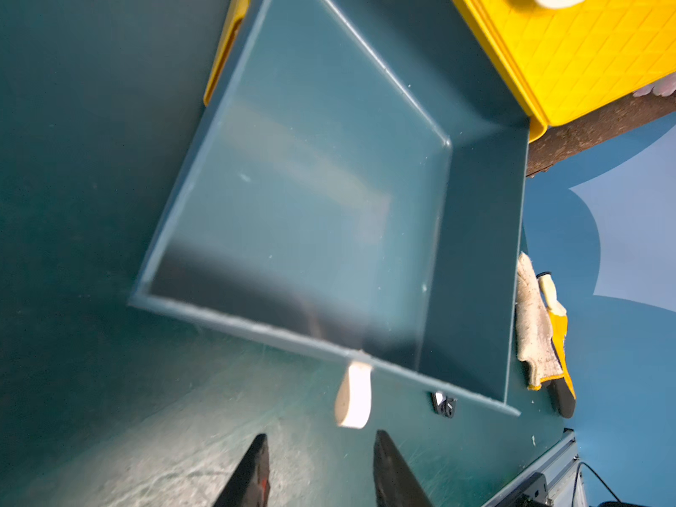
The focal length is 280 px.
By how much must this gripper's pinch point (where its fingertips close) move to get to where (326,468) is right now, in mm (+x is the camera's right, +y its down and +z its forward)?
(-3, 93, 109)

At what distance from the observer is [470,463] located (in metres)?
0.32

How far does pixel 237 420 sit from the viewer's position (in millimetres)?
169

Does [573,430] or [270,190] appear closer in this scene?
[270,190]

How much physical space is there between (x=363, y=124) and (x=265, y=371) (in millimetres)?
169

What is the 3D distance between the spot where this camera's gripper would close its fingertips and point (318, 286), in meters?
0.08

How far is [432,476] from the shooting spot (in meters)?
0.27

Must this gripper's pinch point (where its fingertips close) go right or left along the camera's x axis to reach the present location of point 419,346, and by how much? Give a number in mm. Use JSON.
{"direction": "right", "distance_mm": 63}

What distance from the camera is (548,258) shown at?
25.27 inches

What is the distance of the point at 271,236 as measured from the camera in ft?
0.50

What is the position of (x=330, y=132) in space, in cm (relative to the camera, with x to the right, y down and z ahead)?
(-0.5, -6.9, 17.7)

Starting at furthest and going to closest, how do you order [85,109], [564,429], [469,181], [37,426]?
[564,429], [469,181], [85,109], [37,426]

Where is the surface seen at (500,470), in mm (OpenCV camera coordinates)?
(207, 260, 361)

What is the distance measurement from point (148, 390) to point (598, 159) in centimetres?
79.9

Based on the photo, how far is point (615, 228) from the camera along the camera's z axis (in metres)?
0.57

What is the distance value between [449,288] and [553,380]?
464 millimetres

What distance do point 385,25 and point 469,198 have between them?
0.393 ft

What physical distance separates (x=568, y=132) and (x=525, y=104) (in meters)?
0.39

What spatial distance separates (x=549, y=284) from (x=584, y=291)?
0.13 metres

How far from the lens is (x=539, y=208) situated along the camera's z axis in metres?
0.66

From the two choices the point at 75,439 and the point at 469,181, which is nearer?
the point at 75,439

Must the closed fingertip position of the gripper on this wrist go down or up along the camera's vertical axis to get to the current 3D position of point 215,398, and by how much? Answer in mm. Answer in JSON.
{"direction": "down", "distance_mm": 27}

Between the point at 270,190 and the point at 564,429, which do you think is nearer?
the point at 270,190

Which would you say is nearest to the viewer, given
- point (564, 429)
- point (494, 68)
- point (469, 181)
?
point (494, 68)

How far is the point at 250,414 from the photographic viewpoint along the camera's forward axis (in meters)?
0.17

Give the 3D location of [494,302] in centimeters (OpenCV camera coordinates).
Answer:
(9.8, 2.9, 18.4)

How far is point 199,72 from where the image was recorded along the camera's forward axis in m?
0.20
